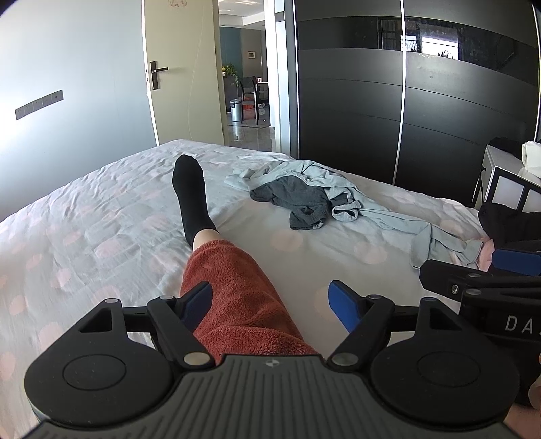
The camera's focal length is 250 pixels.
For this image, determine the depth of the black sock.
Depth: 49.1 cm.
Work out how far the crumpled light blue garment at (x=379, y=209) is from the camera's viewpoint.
Maybe 56.3 cm.
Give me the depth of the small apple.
No small apple in view, so I can't say.
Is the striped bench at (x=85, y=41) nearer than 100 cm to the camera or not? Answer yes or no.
I don't see the striped bench anywhere in the frame.
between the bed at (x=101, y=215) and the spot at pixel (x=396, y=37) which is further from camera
The spot at pixel (x=396, y=37) sits farther back.
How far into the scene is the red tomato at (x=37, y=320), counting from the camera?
I'd need a view that shows the red tomato, and this one doesn't.
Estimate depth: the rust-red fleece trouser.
It's 29.2 cm away.
